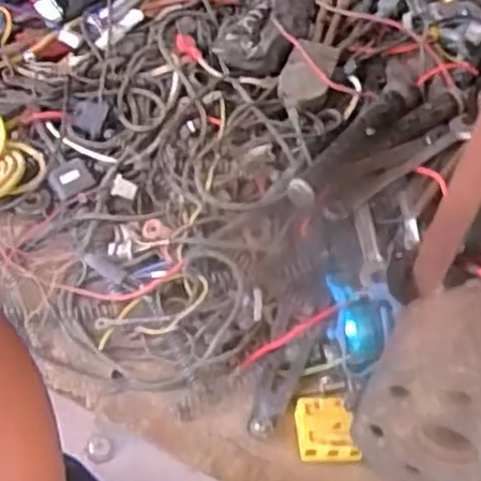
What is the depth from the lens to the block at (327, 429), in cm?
53.0
